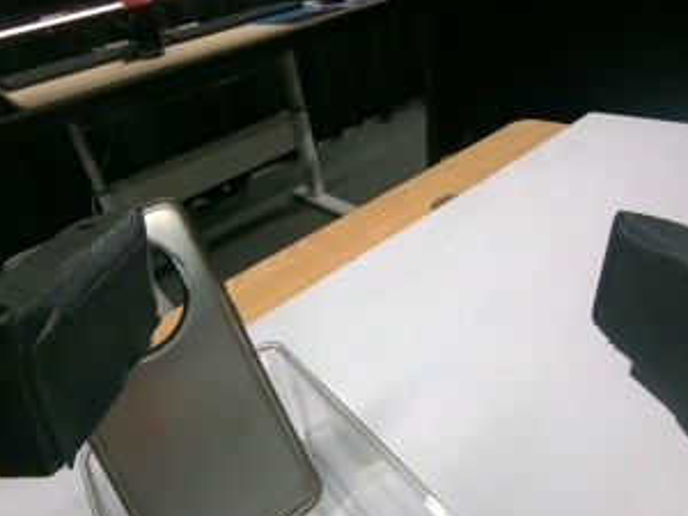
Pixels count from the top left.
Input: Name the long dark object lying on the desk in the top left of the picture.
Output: a keyboard
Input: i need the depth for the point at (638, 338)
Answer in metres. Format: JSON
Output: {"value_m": 0.09}
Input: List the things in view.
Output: A grey phone case, a clear plastic container, two black gripper fingers, a white-covered wooden table, and a desk with a keyboard in the background.
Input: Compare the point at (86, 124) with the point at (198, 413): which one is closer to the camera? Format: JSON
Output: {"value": "point at (198, 413)"}
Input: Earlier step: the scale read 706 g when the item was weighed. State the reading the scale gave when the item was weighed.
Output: 706 g
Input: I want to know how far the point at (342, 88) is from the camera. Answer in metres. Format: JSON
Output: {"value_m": 2.45}
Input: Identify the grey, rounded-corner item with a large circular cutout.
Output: a phone case
